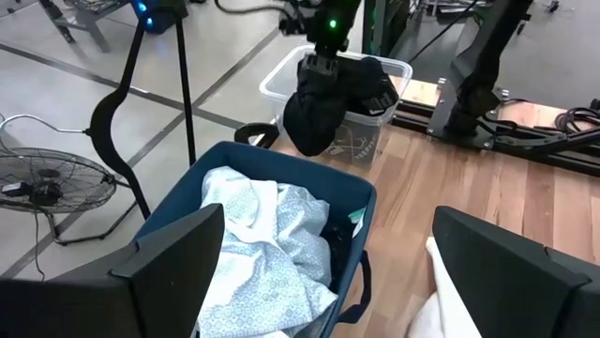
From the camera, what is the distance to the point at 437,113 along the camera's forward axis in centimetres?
67.8

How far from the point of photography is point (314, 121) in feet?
1.633

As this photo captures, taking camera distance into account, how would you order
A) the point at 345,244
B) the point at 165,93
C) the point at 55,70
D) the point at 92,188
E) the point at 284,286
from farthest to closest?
1. the point at 55,70
2. the point at 165,93
3. the point at 92,188
4. the point at 345,244
5. the point at 284,286

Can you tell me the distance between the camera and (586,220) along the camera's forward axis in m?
0.507

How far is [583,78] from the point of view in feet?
6.742

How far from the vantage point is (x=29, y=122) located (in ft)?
7.620

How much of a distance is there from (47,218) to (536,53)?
3491 mm

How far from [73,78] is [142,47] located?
678mm

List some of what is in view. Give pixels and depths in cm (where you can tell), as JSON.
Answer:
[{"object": "pale blue patterned cloth", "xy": [263, 236], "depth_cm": 37.7}, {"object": "navy bin", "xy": [282, 163], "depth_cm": 49.0}, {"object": "black cloth", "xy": [314, 116], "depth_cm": 49.4}, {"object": "clear bin", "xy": [273, 86]}]

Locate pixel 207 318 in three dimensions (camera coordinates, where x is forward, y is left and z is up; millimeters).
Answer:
(312, 98, -152)

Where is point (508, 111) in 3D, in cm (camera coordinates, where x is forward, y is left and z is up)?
(68.7, -47.3, 13.8)

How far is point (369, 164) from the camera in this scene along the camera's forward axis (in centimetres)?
61.9

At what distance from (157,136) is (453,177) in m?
1.993

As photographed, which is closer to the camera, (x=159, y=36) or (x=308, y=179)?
(x=308, y=179)

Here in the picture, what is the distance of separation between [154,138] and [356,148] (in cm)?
186.5

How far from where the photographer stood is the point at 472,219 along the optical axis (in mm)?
92

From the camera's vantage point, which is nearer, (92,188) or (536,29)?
(92,188)

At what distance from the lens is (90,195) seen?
1.436 metres
